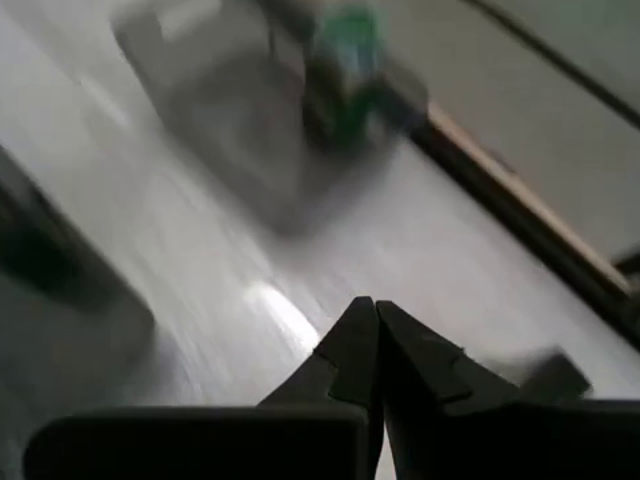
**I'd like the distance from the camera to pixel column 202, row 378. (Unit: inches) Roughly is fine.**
12

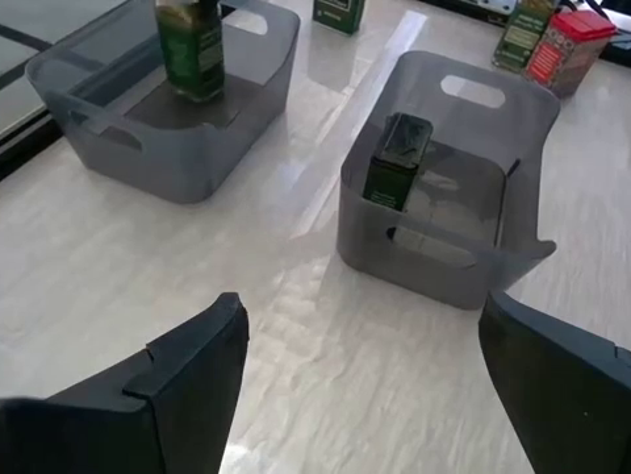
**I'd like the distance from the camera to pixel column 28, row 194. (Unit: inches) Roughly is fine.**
13

